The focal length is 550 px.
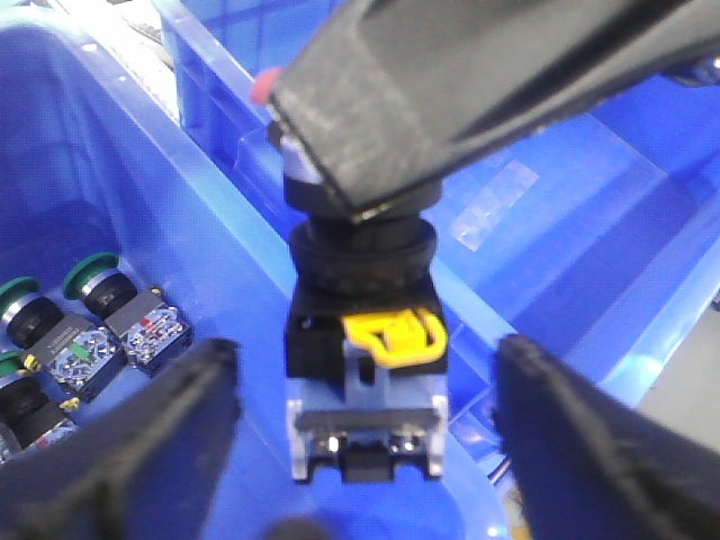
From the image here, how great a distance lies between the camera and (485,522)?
192 millimetres

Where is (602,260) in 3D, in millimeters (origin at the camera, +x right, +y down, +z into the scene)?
(213, 12, 493)

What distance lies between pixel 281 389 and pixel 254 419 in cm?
7.1

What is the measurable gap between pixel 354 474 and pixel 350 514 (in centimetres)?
17.5

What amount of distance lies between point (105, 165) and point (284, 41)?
6.96 inches

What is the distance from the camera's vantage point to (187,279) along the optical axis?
311mm

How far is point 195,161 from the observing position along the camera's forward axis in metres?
0.248

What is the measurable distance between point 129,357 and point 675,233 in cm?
48.7

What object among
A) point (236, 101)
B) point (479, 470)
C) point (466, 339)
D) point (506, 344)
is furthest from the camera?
point (236, 101)

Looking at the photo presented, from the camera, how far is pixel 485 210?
0.499 m

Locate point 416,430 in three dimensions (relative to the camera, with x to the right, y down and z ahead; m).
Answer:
(0.013, 0.044, 0.133)

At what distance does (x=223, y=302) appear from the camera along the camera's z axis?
283mm

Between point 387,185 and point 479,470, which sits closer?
point 387,185

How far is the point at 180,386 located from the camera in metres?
0.094

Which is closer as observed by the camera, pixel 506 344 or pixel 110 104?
pixel 506 344

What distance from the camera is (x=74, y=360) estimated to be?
0.313m

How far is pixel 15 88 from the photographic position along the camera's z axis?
0.289m

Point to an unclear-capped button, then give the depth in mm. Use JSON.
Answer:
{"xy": [366, 339], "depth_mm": 120}
